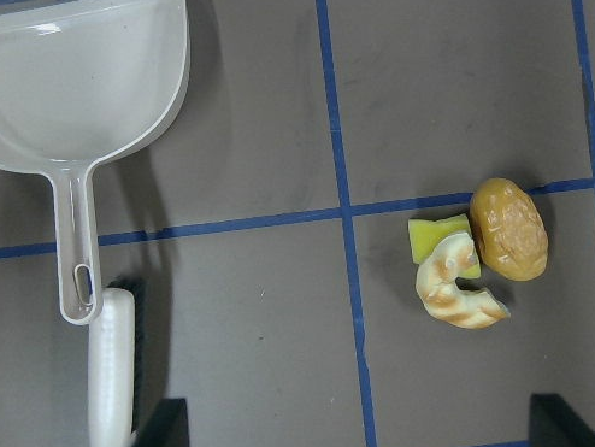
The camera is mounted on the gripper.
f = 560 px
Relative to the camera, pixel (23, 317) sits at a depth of fifty-four centimetres.
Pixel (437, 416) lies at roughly fifty-two centimetres from the camera.
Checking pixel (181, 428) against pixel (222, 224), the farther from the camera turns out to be pixel (222, 224).
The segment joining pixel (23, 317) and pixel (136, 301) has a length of eleven centimetres.
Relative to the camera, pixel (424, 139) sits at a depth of fifty-one centimetres.
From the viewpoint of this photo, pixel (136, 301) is fifty-three centimetres away.
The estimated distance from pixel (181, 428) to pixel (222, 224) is thirty-nine centimetres.
